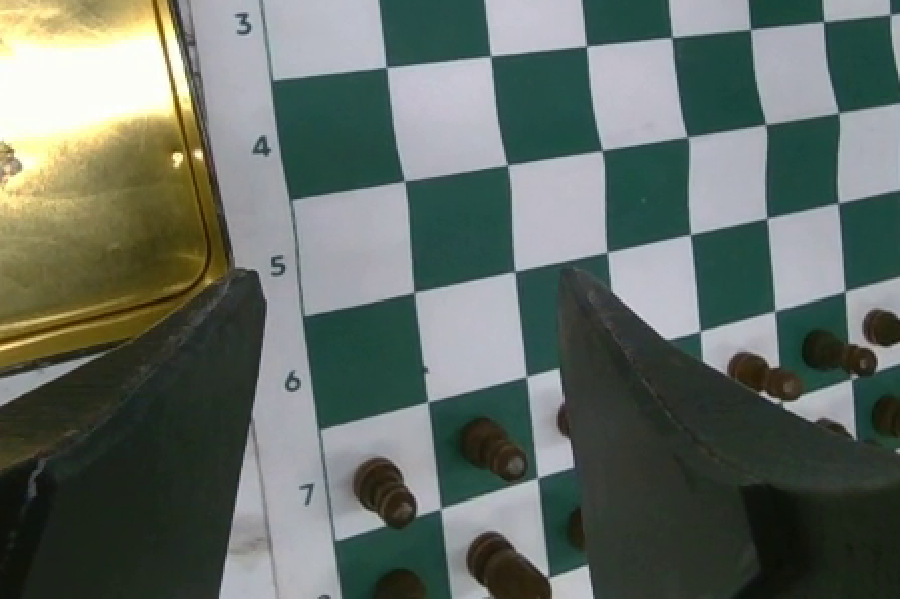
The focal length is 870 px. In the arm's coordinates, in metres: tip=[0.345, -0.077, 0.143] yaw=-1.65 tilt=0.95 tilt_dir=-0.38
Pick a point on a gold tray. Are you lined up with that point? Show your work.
Gold tray: pixel (43, 260)
Going straight down, the gripper lands at: (267, 248)
Gap right in the picture: about -0.062 m
Gap up in the picture: about -0.002 m
Picture right, in the arm's axes = (cos(yaw), sin(yaw)) = (cos(-1.65), sin(-1.65)) = (-0.079, -0.997)
Picture up, in the arm's axes = (-sin(yaw), cos(yaw)) = (0.997, -0.079)
Move = gap right * picture right + gap up * picture up = -0.062 * (-0.079, -0.997) + (-0.002) * (0.997, -0.079) = (0.003, 0.062) m
New position = tip + move = (0.345, -0.077) + (0.003, 0.062) = (0.348, -0.015) m
Length of the move = sqrt(0.003^2 + 0.062^2) = 0.062 m
Lined up (within 0.02 m)? 0.062 >= 0.02, so no
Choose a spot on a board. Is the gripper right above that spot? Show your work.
Board: pixel (639, 87)
Going straight down, the gripper lands at: (267, 248)
Gap right in the picture: about 0.134 m
Gap up in the picture: about 0.055 m
Picture right, in the arm's axes = (cos(yaw), sin(yaw)) = (cos(-1.65), sin(-1.65)) = (-0.079, -0.997)
Picture up, in the arm's axes = (-sin(yaw), cos(yaw)) = (0.997, -0.079)
Move = gap right * picture right + gap up * picture up = 0.134 * (-0.079, -0.997) + 0.055 * (0.997, -0.079) = (0.044, -0.138) m
New position = tip + move = (0.345, -0.077) + (0.044, -0.138) = (0.389, -0.215) m
Length of the move = sqrt(0.044^2 + (-0.138)^2) = 0.145 m
Lined up (within 0.02 m)? 0.145 >= 0.02, so no
